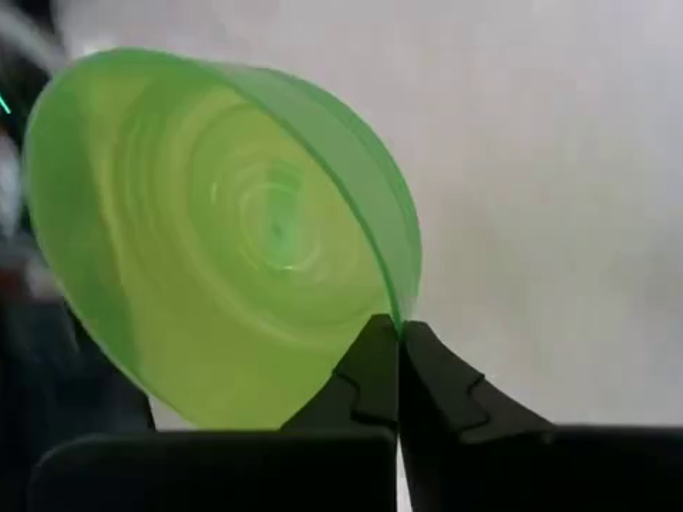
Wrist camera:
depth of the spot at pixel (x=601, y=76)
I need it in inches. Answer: It's 6.7 inches away.
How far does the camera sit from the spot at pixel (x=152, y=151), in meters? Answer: That's 0.143 meters.
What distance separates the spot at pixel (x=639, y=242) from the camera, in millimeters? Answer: The depth is 159 millimeters.
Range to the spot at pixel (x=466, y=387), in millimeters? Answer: Estimated at 69 millimeters.
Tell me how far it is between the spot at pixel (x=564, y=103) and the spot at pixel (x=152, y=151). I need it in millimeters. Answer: That's roughly 153 millimeters.
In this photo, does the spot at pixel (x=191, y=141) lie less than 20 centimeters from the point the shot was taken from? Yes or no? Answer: Yes.
